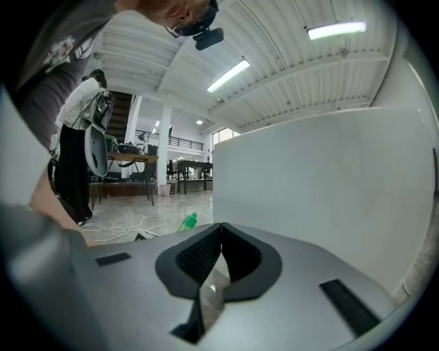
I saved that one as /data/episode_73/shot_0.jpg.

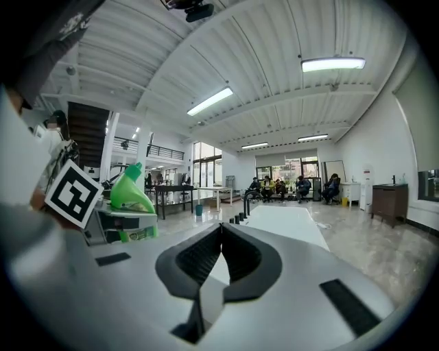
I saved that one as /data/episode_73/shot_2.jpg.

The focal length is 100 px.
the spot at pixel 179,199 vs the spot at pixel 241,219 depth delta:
217 cm
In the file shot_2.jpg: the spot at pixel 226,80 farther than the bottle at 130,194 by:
149 cm
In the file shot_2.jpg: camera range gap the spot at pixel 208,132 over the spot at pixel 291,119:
116 cm
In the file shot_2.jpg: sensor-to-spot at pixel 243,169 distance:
561 cm
